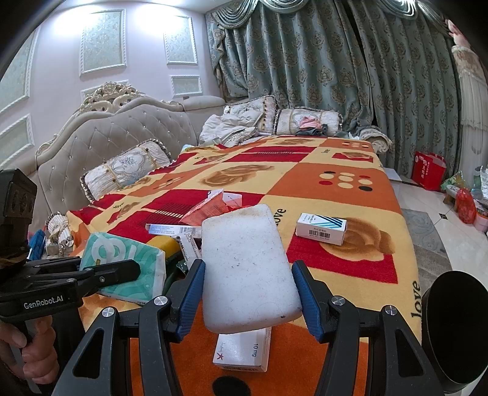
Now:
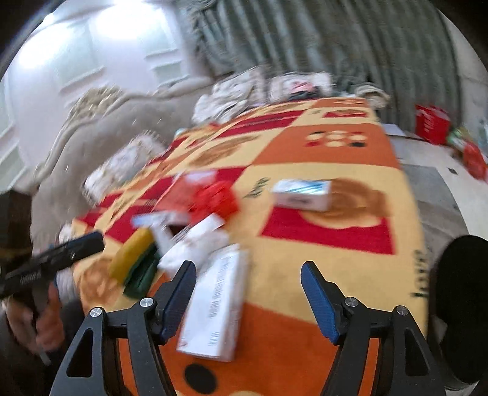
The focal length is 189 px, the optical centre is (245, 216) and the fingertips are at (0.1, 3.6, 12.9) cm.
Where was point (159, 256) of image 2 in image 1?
[186, 267]
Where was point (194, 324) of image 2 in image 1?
[228, 338]
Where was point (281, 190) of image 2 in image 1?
[304, 222]
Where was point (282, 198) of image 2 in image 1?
[303, 229]
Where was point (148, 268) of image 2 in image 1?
[169, 275]
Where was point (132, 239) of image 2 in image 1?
[151, 245]
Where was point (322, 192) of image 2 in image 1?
[338, 228]
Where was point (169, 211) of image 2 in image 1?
[196, 224]
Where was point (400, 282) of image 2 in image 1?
[400, 304]
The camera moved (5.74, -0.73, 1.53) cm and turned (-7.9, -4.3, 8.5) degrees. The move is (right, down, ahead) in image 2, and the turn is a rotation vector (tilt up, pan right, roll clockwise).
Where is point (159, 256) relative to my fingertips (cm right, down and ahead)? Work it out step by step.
In image 1: (186, 267)
Lens distortion: too large to triangulate
Estimated depth ≈ 24.5 cm
Right of the camera ≈ -12.2 cm
Down from the camera ≈ 5.7 cm
Offset = (right, down, depth) - fingertips = (-12.2, 5.7, 24.5) - (0.1, 3.6, 12.9) = (-12.3, 2.1, 11.6) cm
Between the fingers? no
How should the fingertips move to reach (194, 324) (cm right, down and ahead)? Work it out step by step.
In image 1: (228, 338)
Lens distortion: too large to triangulate
Estimated depth ≈ 14.3 cm
Right of the camera ≈ -4.5 cm
Down from the camera ≈ 9.6 cm
Offset = (right, down, depth) - fingertips = (-4.5, 9.6, 14.3) - (0.1, 3.6, 12.9) = (-4.6, 6.0, 1.4) cm
Between the fingers? no
